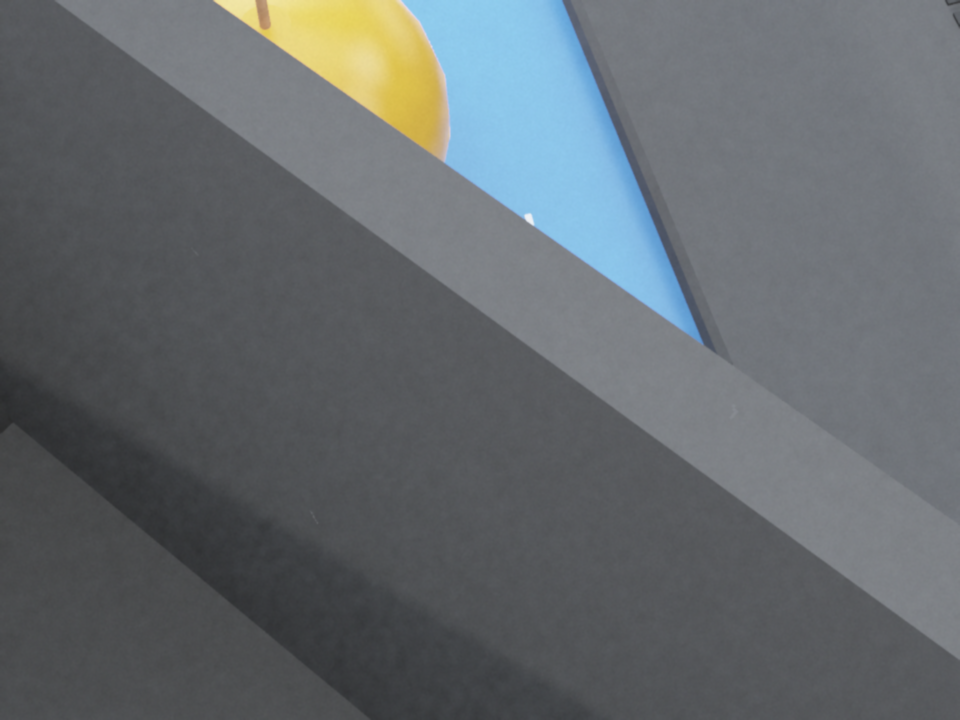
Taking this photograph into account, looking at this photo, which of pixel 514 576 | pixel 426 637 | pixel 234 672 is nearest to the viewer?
pixel 514 576

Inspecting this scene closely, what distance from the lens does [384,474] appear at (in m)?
0.285

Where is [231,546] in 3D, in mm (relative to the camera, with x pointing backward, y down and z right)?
(-390, 37, -49)

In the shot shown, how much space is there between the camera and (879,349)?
449 mm

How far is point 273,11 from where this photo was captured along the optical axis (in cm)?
42.2

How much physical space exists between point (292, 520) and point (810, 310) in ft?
0.530

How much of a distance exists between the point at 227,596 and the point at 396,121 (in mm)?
110

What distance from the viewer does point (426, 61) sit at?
1.436 feet

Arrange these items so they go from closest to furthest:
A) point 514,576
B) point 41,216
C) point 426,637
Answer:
point 514,576
point 41,216
point 426,637

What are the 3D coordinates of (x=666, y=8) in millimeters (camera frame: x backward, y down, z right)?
(-495, -88, 47)

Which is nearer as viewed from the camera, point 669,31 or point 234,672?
point 234,672

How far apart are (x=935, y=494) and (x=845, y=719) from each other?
0.689 ft

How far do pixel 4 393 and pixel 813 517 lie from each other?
270 mm

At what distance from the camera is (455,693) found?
0.351 m

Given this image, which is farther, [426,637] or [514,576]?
[426,637]

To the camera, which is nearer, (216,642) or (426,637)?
(426,637)

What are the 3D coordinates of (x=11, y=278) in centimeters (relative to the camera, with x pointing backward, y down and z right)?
(-35.4, -1.5, -8.4)

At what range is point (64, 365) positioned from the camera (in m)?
0.375

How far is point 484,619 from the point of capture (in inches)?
11.97

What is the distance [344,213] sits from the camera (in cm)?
22.3

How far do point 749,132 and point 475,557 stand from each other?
221 mm

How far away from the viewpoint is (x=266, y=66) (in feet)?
0.762

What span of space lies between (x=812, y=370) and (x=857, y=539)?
0.246 meters
